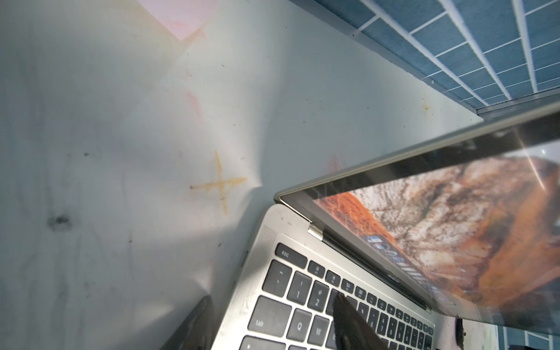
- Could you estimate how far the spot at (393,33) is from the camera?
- ~22.0 centimetres
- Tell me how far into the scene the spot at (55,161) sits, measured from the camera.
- ~6.9 centimetres
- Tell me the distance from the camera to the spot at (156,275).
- ~8.5 centimetres
